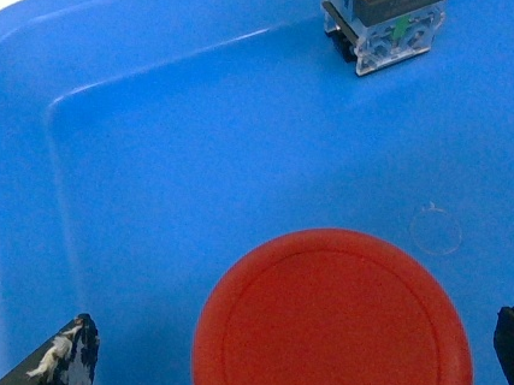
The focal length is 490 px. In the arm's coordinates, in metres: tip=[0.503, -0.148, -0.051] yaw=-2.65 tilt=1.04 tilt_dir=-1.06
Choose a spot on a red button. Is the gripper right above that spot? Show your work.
Red button: pixel (334, 359)
Where the gripper would land: (296, 328)
Offset right in the picture ≈ 0.003 m
Offset up in the picture ≈ -0.013 m
Picture right, in the arm's axes = (cos(yaw), sin(yaw)) = (cos(-2.65), sin(-2.65)) = (-0.882, -0.472)
Picture up, in the arm's axes = (-sin(yaw), cos(yaw)) = (0.472, -0.882)
Move = offset right · picture right + offset up · picture up = 0.003 · (-0.882, -0.472) + (-0.013) · (0.472, -0.882) = (-0.009, 0.010) m
Target = tip + move = (0.503, -0.148) + (-0.009, 0.010) = (0.494, -0.138) m
Distance to move = √((-0.009)² + 0.010²) = 0.013 m
Lined up (within 0.02 m)? 0.013 < 0.02, so yes
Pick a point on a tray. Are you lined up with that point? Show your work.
Tray: pixel (154, 118)
Where the gripper would land: (296, 328)
Offset right in the picture ≈ -0.046 m
Offset up in the picture ≈ 0.095 m
Picture right, in the arm's axes = (cos(yaw), sin(yaw)) = (cos(-2.65), sin(-2.65)) = (-0.882, -0.472)
Picture up, in the arm's axes = (-sin(yaw), cos(yaw)) = (0.472, -0.882)
Move = offset right · picture right + offset up · picture up = -0.046 · (-0.882, -0.472) + 0.095 · (0.472, -0.882) = (0.085, -0.062) m
Target = tip + move = (0.503, -0.148) + (0.085, -0.062) = (0.588, -0.210) m
Distance to move = √(0.085² + (-0.062)²) = 0.105 m
Lined up (within 0.02 m)? 0.105 ≥ 0.02, so no
